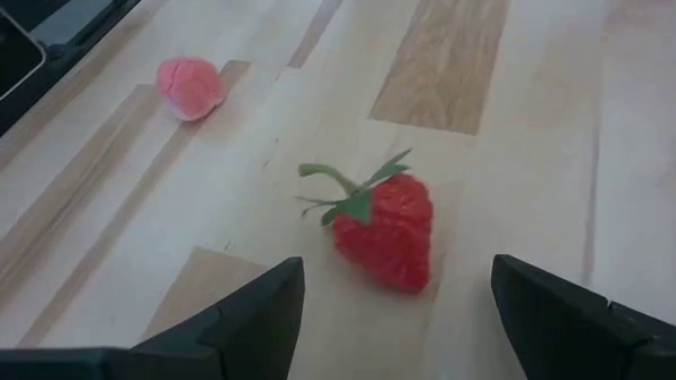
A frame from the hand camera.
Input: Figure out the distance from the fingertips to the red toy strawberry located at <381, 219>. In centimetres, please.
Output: 1.7
